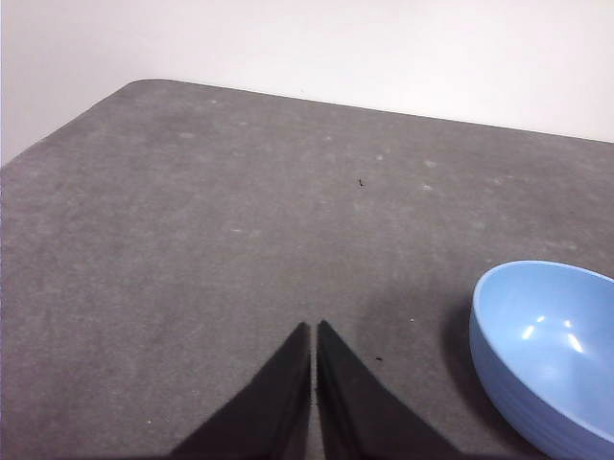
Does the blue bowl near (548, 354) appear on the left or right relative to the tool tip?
right

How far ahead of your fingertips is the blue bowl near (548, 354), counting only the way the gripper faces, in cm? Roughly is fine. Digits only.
13

